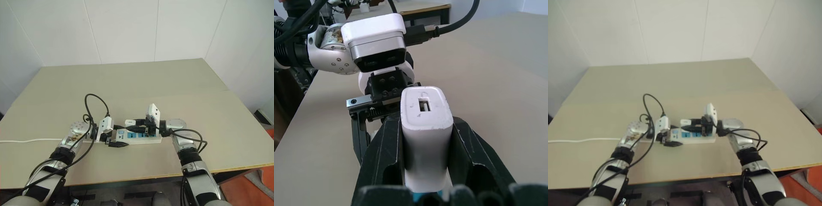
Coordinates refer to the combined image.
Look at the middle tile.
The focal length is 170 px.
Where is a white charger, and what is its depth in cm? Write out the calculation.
Position in the image: (424, 129)
Edges: (404, 140), (450, 137)
Size in pixels = √((450 − 404)² + (140 − 137)²) = 46 px
Physical size ≈ 1.9 cm
Depth = focal length × physical size ÷ size in pixels = 170 × 1.9 ÷ 46 = 7.0 cm
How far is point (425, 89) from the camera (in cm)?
9.5
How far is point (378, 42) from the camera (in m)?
0.112
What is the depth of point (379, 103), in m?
0.164
